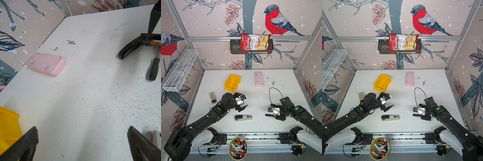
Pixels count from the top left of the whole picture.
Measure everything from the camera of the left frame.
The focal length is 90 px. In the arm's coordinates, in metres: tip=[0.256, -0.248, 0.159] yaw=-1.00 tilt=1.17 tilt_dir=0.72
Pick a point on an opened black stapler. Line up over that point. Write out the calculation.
Opened black stapler: pixel (130, 48)
Where the gripper would land: (101, 144)
Gap right in the picture: about 0.137 m
Gap up in the picture: about 0.243 m
Picture right, in the arm's axes = (cos(yaw), sin(yaw)) = (cos(-1.00), sin(-1.00)) = (0.540, -0.841)
Picture up, in the arm's axes = (-sin(yaw), cos(yaw)) = (0.841, 0.540)
Move = gap right * picture right + gap up * picture up = 0.137 * (0.540, -0.841) + 0.243 * (0.841, 0.540) = (0.278, 0.016) m
Target = tip + move = (0.256, -0.248) + (0.278, 0.016) = (0.534, -0.232) m
Length of the move = sqrt(0.278^2 + 0.016^2) = 0.278 m
Lined up before the move (within 0.02 m)? 0.278 >= 0.02, so no
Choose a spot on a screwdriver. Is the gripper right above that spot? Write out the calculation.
Screwdriver: pixel (154, 69)
Where the gripper would land: (101, 144)
Gap right in the picture: about 0.167 m
Gap up in the picture: about 0.151 m
Picture right, in the arm's axes = (cos(yaw), sin(yaw)) = (cos(-1.00), sin(-1.00)) = (0.540, -0.841)
Picture up, in the arm's axes = (-sin(yaw), cos(yaw)) = (0.841, 0.540)
Move = gap right * picture right + gap up * picture up = 0.167 * (0.540, -0.841) + 0.151 * (0.841, 0.540) = (0.217, -0.059) m
Target = tip + move = (0.256, -0.248) + (0.217, -0.059) = (0.473, -0.307) m
Length of the move = sqrt(0.217^2 + (-0.059)^2) = 0.225 m
Lined up (within 0.02 m)? 0.225 >= 0.02, so no
